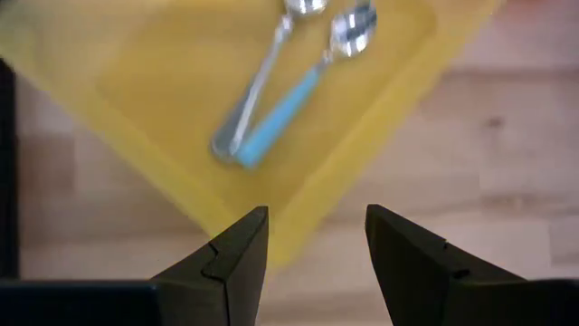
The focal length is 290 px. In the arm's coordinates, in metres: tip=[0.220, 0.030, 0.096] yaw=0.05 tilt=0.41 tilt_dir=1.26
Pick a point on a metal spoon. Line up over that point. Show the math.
Metal spoon: pixel (355, 23)
Where the gripper would land: (284, 197)
Gap right in the picture: about 0.055 m
Gap up in the picture: about 0.133 m
Picture right, in the arm's axes = (cos(yaw), sin(yaw)) = (cos(0.05), sin(0.05)) = (0.999, 0.050)
Picture up, in the arm's axes = (-sin(yaw), cos(yaw)) = (-0.050, 0.999)
Move = gap right * picture right + gap up * picture up = 0.055 * (0.999, 0.050) + 0.133 * (-0.050, 0.999) = (0.048, 0.136) m
New position = tip + move = (0.220, 0.030) + (0.048, 0.136) = (0.268, 0.166) m
Distance to move = sqrt(0.048^2 + 0.136^2) = 0.144 m
Lined up before moving (within 0.02 m)? 0.144 >= 0.02, so no
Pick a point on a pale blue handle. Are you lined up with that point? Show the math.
Pale blue handle: pixel (268, 130)
Where the gripper would land: (284, 197)
Gap right in the picture: about -0.012 m
Gap up in the picture: about 0.050 m
Picture right, in the arm's axes = (cos(yaw), sin(yaw)) = (cos(0.05), sin(0.05)) = (0.999, 0.050)
Picture up, in the arm's axes = (-sin(yaw), cos(yaw)) = (-0.050, 0.999)
Move = gap right * picture right + gap up * picture up = -0.012 * (0.999, 0.050) + 0.050 * (-0.050, 0.999) = (-0.014, 0.049) m
New position = tip + move = (0.220, 0.030) + (-0.014, 0.049) = (0.206, 0.079) m
Distance to move = sqrt((-0.014)^2 + 0.049^2) = 0.051 m
Lined up (within 0.02 m)? 0.051 >= 0.02, so no
